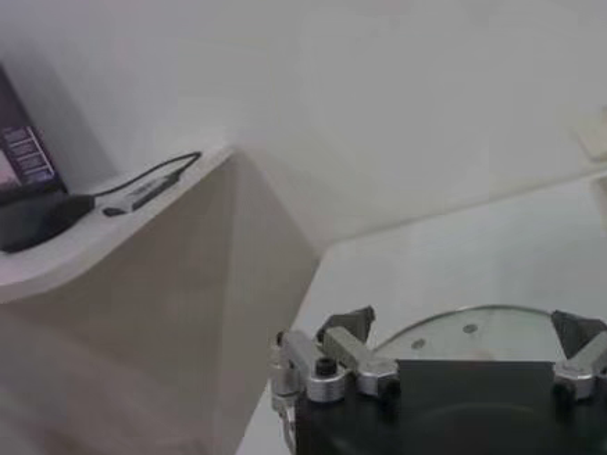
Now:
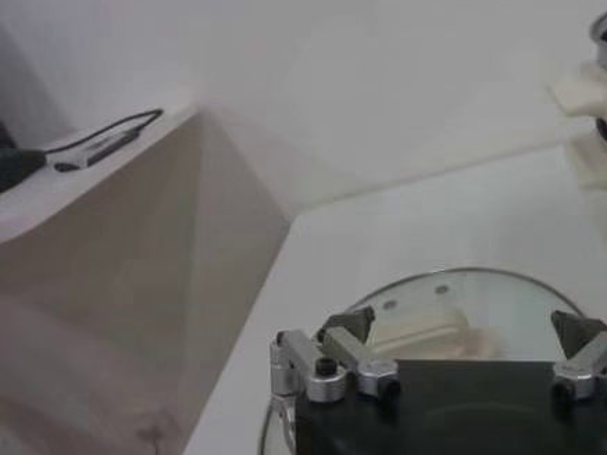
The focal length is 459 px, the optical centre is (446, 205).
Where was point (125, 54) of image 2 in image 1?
[168, 101]
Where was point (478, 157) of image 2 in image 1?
[504, 191]
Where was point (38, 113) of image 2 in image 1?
[88, 157]
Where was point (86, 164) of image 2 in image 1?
[132, 208]
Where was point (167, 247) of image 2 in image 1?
[202, 282]
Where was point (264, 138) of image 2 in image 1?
[295, 176]
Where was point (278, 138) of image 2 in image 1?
[309, 175]
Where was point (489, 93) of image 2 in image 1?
[514, 128]
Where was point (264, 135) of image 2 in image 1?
[295, 173]
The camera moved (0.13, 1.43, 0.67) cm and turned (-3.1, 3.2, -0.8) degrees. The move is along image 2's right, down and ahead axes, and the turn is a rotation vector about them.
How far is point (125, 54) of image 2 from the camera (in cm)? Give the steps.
In image 1: (168, 101)
Lens distortion: small
Corrected for the turn = (168, 101) rotated by (3.1, -3.2, 0.8) degrees = (129, 66)
Shift in y = 66 - 54 = 12 px
Pixels from centre = 66 - 205 = -139 px
Depth = (focal length × move down - pixels from centre × move ahead) / shift = (459 × 1.43 - (-139) × 0.67) / 12 = (656.37 - (-93.13)) / 12 = 749.5 / 12 = 62.5 cm
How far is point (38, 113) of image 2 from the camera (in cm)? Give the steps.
In image 1: (88, 157)
Lens distortion: too large to triangulate
Depth by eye ≈ 66.3 cm
